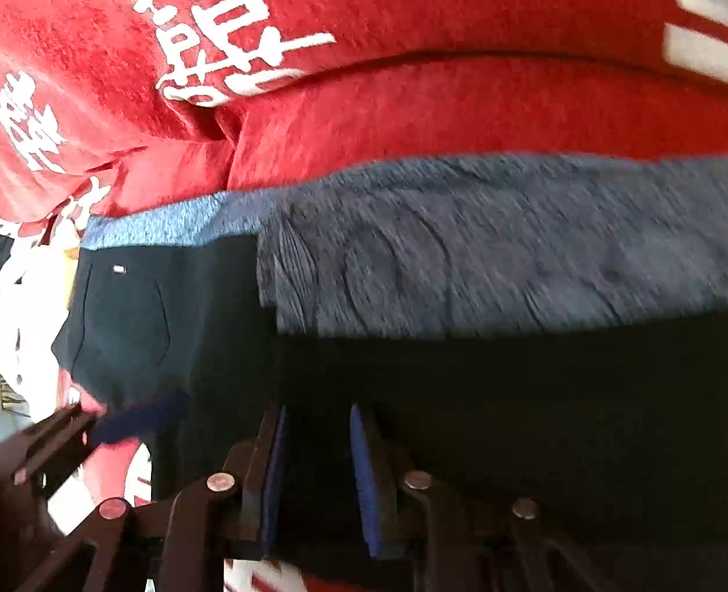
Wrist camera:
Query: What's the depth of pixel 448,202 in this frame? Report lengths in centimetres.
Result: 13.0 centimetres.
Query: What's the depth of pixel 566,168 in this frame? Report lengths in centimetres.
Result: 11.3 centimetres.
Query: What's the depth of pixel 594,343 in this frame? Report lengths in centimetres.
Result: 9.3 centimetres.
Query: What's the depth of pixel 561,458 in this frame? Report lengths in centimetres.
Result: 8.9 centimetres.
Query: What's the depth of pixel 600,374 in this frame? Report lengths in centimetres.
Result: 9.0 centimetres.
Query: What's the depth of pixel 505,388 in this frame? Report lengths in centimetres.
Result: 10.3 centimetres.
